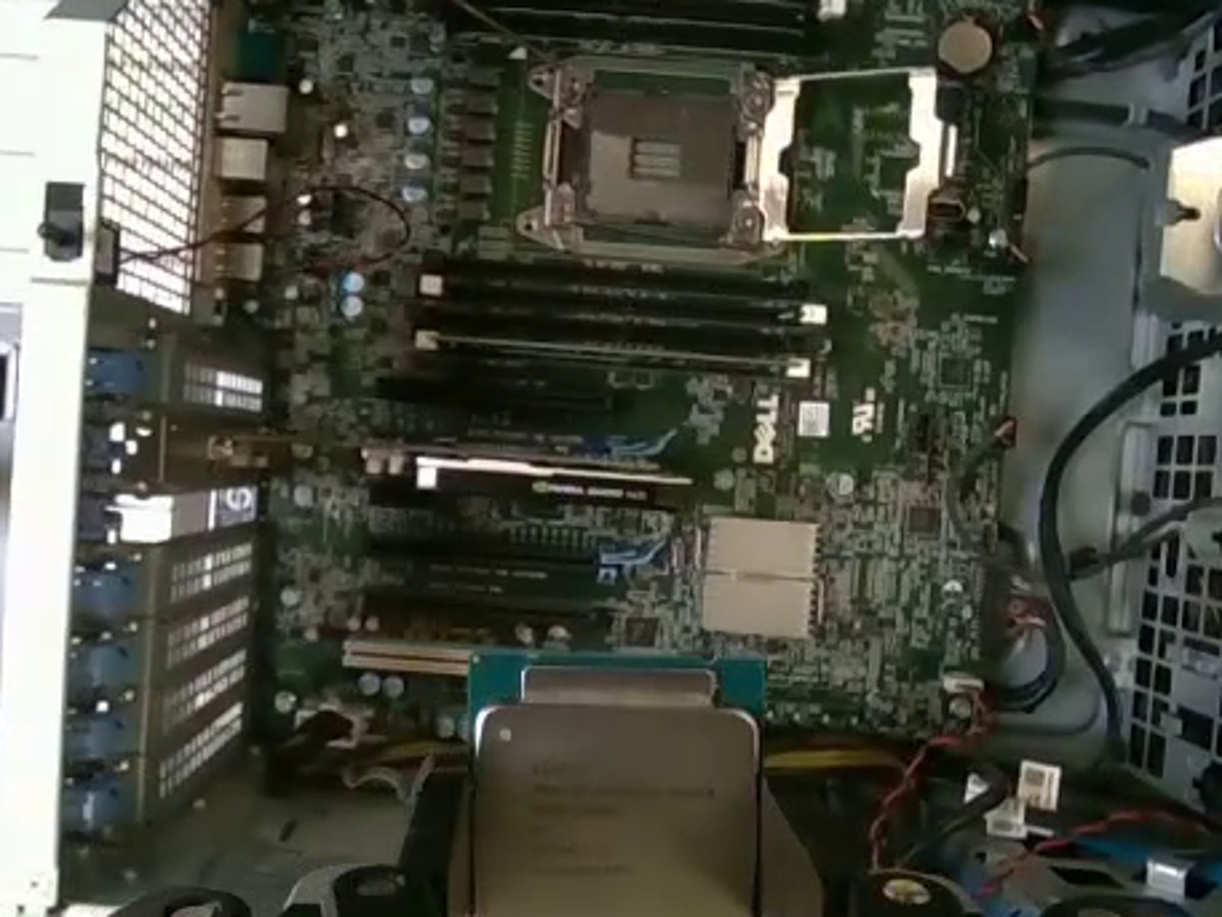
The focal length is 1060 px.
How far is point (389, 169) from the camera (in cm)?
40.6
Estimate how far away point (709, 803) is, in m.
0.159
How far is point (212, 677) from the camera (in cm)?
36.6
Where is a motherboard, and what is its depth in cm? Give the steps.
Position in the image: (629, 284)
Endpoints: (230, 317), (1008, 358)
Size in the image = √((1008 − 230)² + (358 − 317)²) = 779 px
Real size ≈ 30.0 cm
Depth = focal length × real size ÷ size in the image = 1060 × 30.0 ÷ 779 = 40.8 cm
